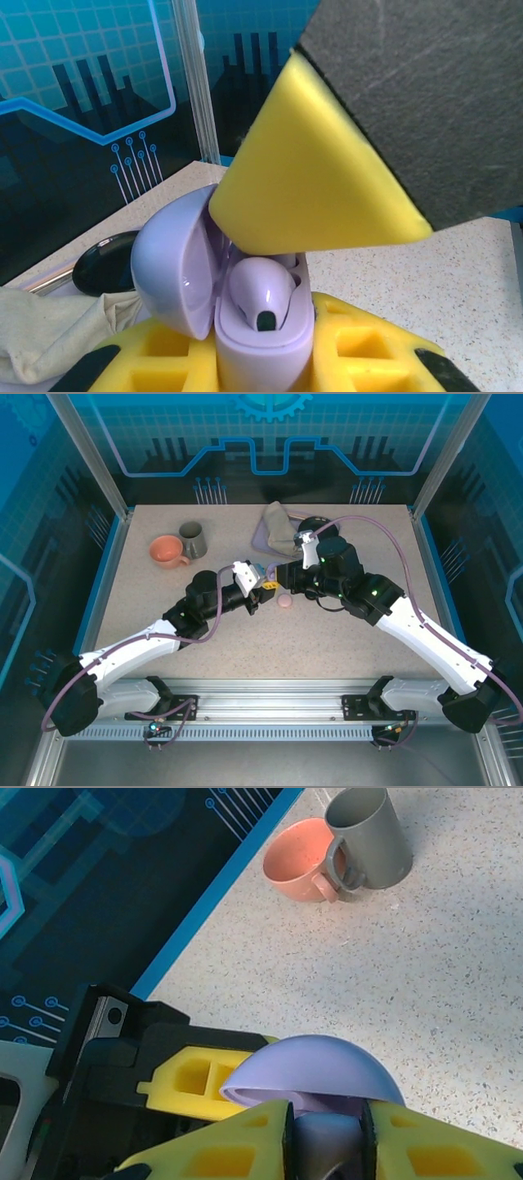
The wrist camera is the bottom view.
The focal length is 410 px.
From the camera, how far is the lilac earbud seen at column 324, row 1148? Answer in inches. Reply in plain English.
3.3 in, roughly.

